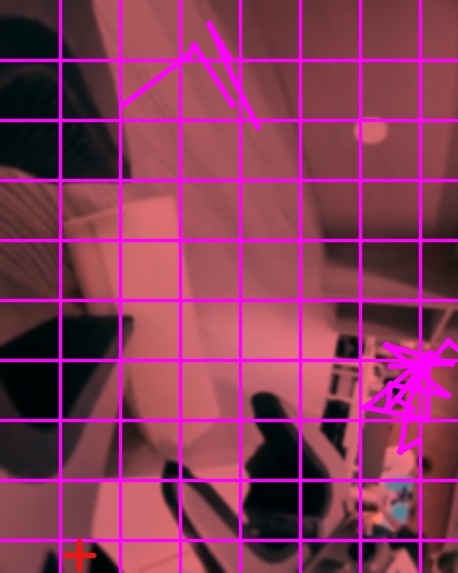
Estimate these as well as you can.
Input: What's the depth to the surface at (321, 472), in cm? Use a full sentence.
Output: In camera coordinates, the surface at (321, 472) has a depth of 17.5 cm.
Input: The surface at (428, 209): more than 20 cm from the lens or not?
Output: Yes.
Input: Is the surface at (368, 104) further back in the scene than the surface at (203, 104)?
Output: Yes.
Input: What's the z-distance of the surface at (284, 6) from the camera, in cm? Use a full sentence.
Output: Relative to the camera, the surface at (284, 6) sits at a depth of 23.1 cm.
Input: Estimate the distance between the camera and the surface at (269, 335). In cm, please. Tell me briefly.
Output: The surface at (269, 335) is at a depth of 37.6 cm.
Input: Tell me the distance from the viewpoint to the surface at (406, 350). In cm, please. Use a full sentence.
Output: From where the picture was taken, the surface at (406, 350) is about 236.9 cm away.
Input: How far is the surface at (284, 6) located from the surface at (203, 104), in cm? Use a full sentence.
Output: The direct distance between the surface at (284, 6) and the surface at (203, 104) works out to 18.9 cm.
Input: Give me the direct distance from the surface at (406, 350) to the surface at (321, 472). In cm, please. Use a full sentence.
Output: The vector from the surface at (406, 350) to the surface at (321, 472) has a length of 277.3 cm.
